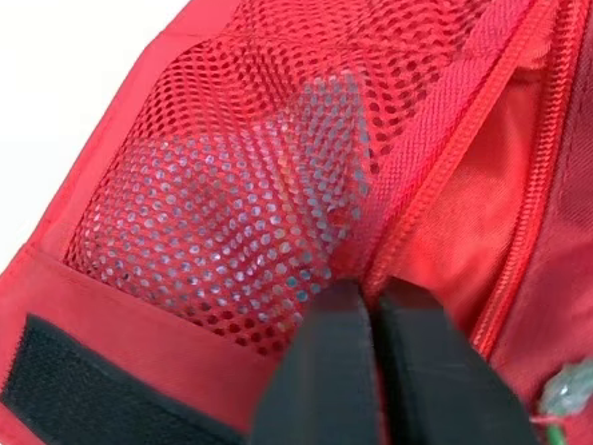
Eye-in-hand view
Which has the larger depth value, point column 412, row 177 or point column 337, row 143?
1. point column 412, row 177 2. point column 337, row 143
Answer: 2. point column 337, row 143
Which has the larger depth value, point column 508, row 214 or point column 333, row 342?
1. point column 333, row 342 2. point column 508, row 214
Answer: 2. point column 508, row 214
Roughly how far is point column 227, row 282 from point column 412, row 177 in the actual scene?
1. 50 millimetres 2. 25 millimetres 3. 98 millimetres 4. 191 millimetres
Answer: 1. 50 millimetres
Report the depth value at point column 473, row 287.
1. 222 millimetres 2. 74 millimetres 3. 385 millimetres 4. 128 millimetres
Answer: 4. 128 millimetres
What is the distance between the camera and point column 227, row 282?
1. 198 millimetres 2. 122 millimetres
Answer: 2. 122 millimetres
Next, the distance between point column 508, row 214 and point column 230, row 165.
1. 36 millimetres 2. 73 millimetres
Answer: 2. 73 millimetres
how far away is point column 230, row 165 from the camera in this shot
1. 97 millimetres 2. 137 millimetres 3. 49 millimetres 4. 69 millimetres
Answer: 2. 137 millimetres
